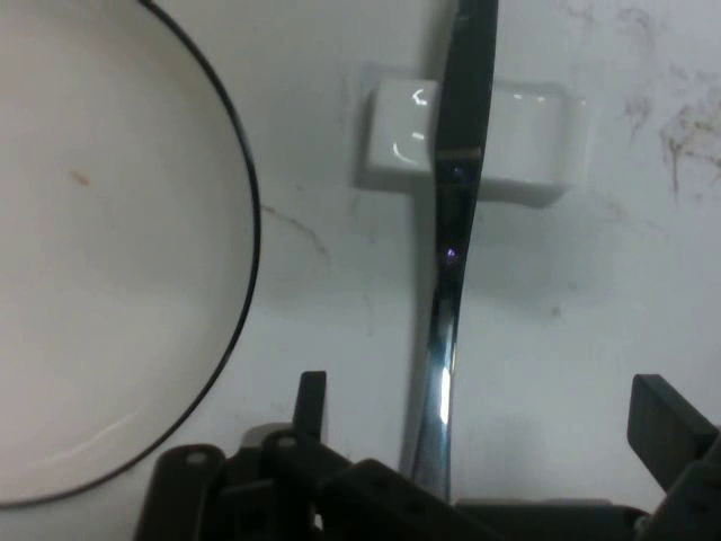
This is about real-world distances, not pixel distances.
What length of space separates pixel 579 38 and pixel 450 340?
0.115 meters

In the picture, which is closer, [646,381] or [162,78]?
[646,381]

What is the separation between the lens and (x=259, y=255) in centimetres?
23.1

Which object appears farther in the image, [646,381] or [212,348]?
[212,348]

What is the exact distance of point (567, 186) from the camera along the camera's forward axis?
0.745 ft

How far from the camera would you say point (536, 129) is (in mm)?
226

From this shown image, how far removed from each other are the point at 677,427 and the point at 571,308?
101 mm

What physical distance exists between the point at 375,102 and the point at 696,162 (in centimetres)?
11.4

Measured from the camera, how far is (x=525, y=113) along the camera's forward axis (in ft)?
0.743

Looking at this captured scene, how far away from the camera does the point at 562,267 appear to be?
0.242 m

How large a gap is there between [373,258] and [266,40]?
0.282 feet

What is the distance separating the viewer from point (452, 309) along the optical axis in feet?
0.784

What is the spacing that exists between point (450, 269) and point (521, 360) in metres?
0.041

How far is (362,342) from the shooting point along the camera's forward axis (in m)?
0.244

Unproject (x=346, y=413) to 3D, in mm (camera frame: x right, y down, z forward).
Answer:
(-5, 52, 245)

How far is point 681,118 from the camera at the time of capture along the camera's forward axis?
0.239 m

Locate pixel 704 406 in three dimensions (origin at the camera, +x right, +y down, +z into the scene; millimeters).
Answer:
(121, 48, 243)

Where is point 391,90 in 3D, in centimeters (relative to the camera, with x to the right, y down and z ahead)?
(1.0, -6.0, 22.7)

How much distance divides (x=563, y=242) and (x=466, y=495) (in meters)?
0.097

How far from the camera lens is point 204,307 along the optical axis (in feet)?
0.791

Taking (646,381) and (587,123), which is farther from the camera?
(587,123)
